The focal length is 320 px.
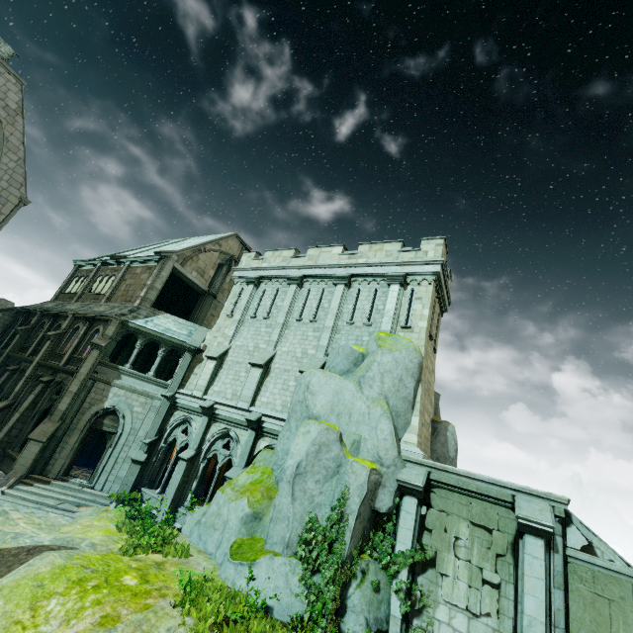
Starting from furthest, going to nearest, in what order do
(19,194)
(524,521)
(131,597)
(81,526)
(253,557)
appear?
(19,194) → (81,526) → (253,557) → (524,521) → (131,597)

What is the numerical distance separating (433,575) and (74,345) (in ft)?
70.9

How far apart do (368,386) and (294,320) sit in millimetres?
6905

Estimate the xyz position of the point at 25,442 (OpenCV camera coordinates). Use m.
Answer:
(-15.82, 6.85, 17.19)

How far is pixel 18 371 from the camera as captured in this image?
67.8ft

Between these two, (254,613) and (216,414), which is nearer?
(254,613)

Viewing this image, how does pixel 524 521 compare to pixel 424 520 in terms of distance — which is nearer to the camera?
pixel 524 521

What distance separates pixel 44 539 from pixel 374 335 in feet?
45.0

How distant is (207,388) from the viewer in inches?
701

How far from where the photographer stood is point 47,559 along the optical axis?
8.56 m

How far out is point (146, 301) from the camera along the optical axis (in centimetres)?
2111

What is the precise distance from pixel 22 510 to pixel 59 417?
452 centimetres

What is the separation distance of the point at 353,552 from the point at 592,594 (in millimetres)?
6435

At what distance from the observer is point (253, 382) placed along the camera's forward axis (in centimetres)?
1642

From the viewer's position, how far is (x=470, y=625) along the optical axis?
902 centimetres

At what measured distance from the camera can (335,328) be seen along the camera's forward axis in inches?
655

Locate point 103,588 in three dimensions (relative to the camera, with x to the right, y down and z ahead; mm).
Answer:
(-5309, 6787, 7883)

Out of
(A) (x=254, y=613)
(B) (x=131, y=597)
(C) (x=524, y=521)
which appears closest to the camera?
(B) (x=131, y=597)

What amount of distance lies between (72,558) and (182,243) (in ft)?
76.7

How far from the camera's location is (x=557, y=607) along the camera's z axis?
27.8ft

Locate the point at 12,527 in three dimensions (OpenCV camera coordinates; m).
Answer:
(-11.00, 7.64, 11.45)

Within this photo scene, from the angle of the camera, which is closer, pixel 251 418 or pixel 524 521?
pixel 524 521

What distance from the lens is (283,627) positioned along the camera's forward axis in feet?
28.1
